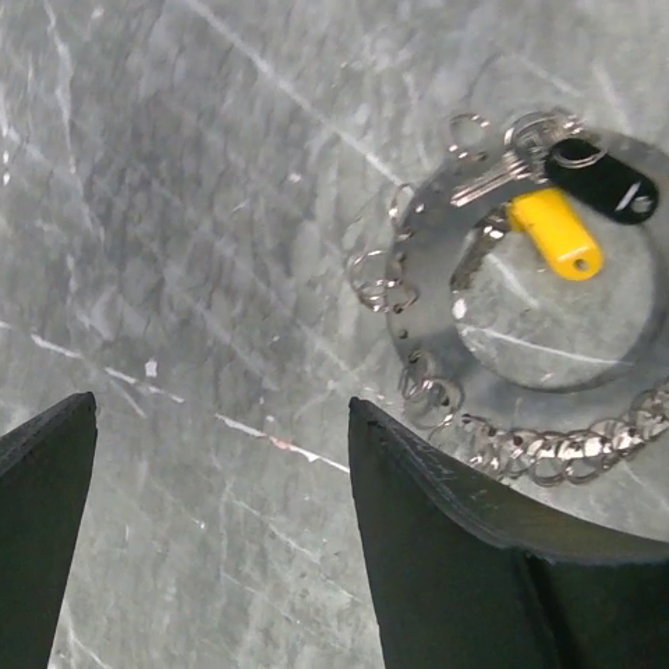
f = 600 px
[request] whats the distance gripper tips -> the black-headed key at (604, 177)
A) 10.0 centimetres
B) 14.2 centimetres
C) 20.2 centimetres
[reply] C
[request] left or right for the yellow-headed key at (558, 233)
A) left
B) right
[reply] B
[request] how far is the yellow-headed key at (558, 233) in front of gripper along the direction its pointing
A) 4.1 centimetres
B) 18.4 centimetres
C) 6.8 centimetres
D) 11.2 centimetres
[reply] D
